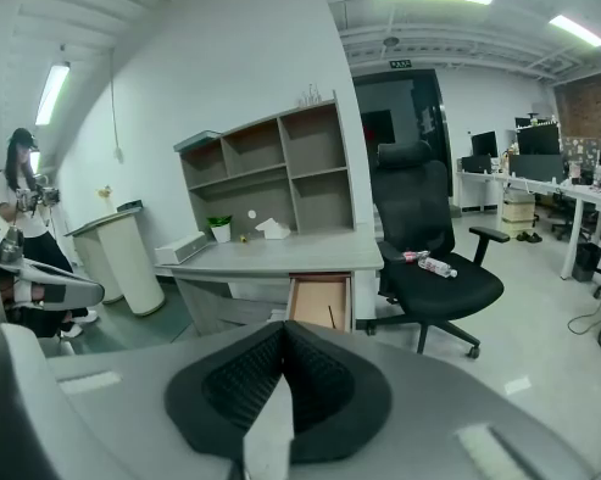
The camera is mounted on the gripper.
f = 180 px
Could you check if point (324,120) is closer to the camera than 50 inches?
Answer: Yes.
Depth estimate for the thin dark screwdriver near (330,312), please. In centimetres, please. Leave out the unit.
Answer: 63.1
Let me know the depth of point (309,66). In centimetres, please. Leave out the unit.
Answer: 70.2
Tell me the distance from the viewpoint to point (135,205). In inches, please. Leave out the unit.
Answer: 48.2
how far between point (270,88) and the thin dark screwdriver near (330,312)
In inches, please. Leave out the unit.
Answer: 42.9
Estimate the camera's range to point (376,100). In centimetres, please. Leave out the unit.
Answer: 317.6
